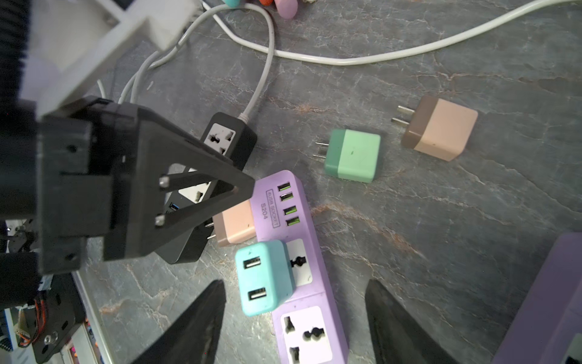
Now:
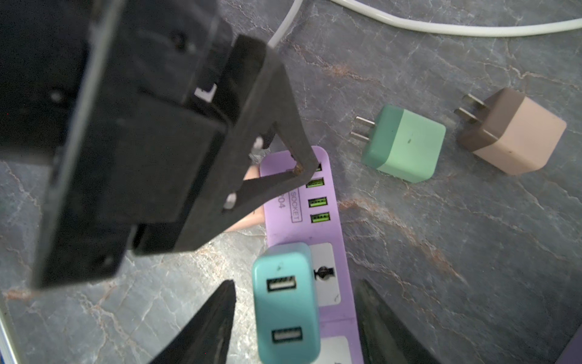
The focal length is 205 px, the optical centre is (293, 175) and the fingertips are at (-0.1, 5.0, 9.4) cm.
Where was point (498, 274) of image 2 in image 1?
[452, 246]
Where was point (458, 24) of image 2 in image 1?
[391, 50]
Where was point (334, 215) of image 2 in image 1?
[302, 218]
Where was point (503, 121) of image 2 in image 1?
[423, 122]
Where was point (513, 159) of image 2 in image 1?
[441, 149]
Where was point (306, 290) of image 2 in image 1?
[266, 264]
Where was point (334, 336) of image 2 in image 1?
[310, 306]
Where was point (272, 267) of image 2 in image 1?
[245, 253]
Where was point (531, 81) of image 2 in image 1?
[458, 80]
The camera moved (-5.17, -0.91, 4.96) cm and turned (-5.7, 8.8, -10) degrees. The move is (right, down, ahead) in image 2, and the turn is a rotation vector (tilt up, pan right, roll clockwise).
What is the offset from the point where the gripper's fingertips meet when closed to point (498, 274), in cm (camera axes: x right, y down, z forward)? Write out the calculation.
In image 1: (452, 246)
Lens distortion: small
With the camera's turn undone = (452, 246) rotated by (5.7, -8.8, 10) degrees = (392, 239)
Disparity in x = 392 - 498 = -106 px
Pixels from centre = 392 - 293 = 99 px
Depth = (focal length * move right - pixels from centre * move ahead) / disparity = (205 * (-5.17) - 99 * 4.96) / (-106) = (-1059.85 - 491.04) / (-106) = -1550.89 / (-106) = 14.6 cm
Right of the camera ~ 14.6 cm
Down from the camera ~ 6.6 cm
From the fingertips = (right, down, depth) - fingertips = (14.6, 6.6, 14.6) - (-0.1, 5.0, 9.4) = (14.7, 1.6, 5.2) cm
Would the fingertips close on that exact spot? no
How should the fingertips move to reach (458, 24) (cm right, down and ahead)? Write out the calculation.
In image 1: (391, 50)
Lens distortion: small
With the camera's turn undone = (391, 50) rotated by (5.7, -8.8, 10) degrees = (381, 47)
Disparity in x = 381 - 458 = -77 px
Pixels from centre = 381 - 293 = 88 px
Depth = (focal length * move right - pixels from centre * move ahead) / disparity = (205 * (-5.17) - 88 * 4.96) / (-77) = (-1059.85 - 436.48) / (-77) = -1496.33 / (-77) = 19.4 cm
Right of the camera ~ 15.6 cm
Down from the camera ~ -13.4 cm
From the fingertips = (right, down, depth) - fingertips = (15.6, -13.4, 19.4) - (-0.1, 5.0, 9.4) = (15.7, -18.4, 10.0) cm
Would the fingertips close on that exact spot? no
